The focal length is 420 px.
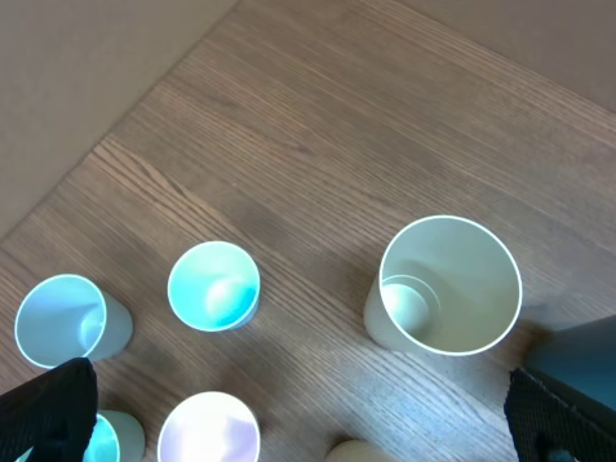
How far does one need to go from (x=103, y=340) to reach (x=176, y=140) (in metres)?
0.243

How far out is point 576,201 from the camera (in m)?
0.462

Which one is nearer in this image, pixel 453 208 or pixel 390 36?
pixel 453 208

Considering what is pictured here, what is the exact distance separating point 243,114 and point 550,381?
473 millimetres

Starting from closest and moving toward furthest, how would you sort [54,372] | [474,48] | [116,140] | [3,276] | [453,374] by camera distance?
[54,372] → [453,374] → [3,276] → [116,140] → [474,48]

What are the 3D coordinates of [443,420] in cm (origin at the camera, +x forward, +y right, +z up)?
(39.2, 12.7, -17.8)

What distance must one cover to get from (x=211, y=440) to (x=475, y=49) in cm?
53.8

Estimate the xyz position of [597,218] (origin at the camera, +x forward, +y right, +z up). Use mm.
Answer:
(456, 315, 13)

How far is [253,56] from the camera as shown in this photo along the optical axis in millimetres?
533

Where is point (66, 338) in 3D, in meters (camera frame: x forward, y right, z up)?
(0.399, -0.232, -0.104)

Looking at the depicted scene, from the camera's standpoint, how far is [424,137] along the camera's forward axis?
1.611ft

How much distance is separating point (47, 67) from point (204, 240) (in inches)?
8.95

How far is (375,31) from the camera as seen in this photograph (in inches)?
21.36

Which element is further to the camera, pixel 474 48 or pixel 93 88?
pixel 474 48

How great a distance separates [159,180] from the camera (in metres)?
0.478

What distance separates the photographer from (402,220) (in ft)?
1.504

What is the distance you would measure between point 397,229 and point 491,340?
0.199 metres

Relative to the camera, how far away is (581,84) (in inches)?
20.12

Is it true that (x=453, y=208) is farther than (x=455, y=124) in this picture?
No

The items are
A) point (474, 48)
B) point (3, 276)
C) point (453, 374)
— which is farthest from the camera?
point (474, 48)

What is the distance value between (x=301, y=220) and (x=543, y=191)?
0.271 meters

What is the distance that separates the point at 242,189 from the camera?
472 millimetres

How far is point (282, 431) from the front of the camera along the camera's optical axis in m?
0.391
